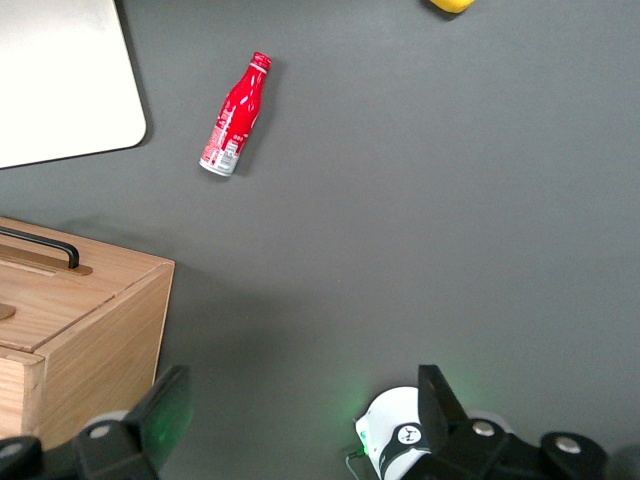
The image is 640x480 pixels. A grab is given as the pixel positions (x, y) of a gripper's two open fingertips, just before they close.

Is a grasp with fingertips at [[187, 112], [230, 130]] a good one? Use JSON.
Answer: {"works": false, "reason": "finger_hits_object"}

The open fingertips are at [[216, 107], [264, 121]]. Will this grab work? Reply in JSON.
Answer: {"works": true}

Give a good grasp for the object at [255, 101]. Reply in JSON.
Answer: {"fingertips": [[219, 105], [261, 125]]}

